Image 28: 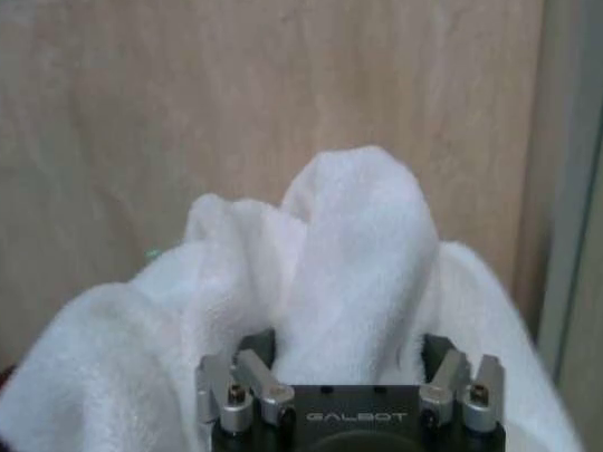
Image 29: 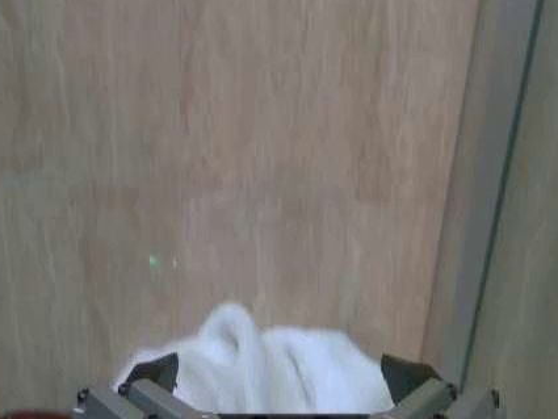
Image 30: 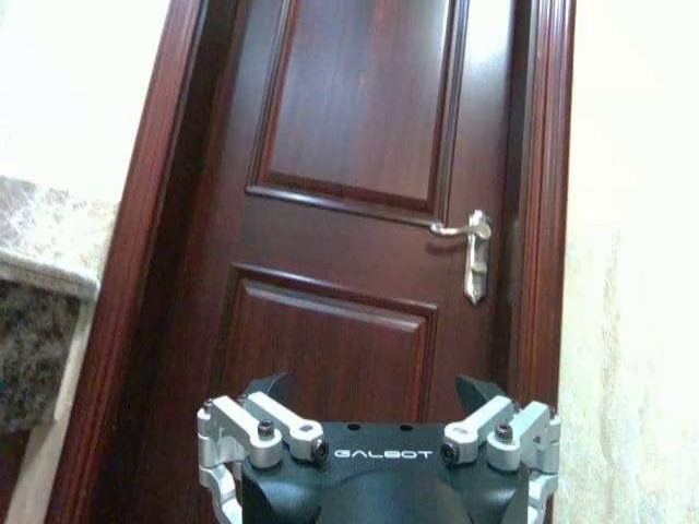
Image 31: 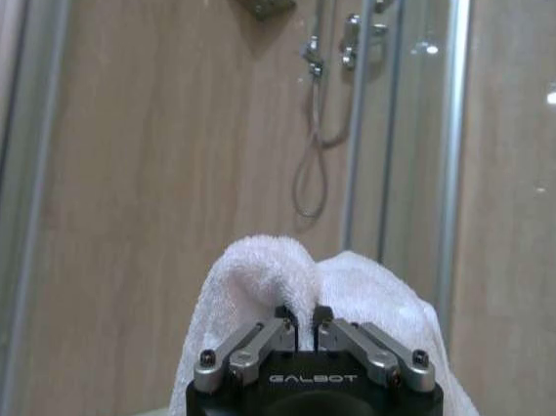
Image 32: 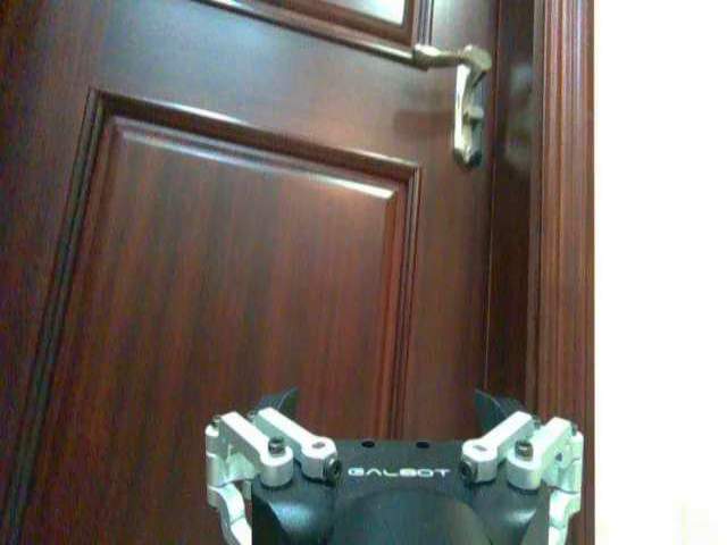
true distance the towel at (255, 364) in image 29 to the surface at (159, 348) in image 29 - 6.3 inches
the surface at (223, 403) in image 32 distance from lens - 17.9 inches
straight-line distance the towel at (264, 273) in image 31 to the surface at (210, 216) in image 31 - 35.0 inches
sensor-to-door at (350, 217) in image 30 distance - 30.0 inches
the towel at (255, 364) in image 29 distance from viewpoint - 12.9 inches
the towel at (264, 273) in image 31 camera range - 8.4 inches
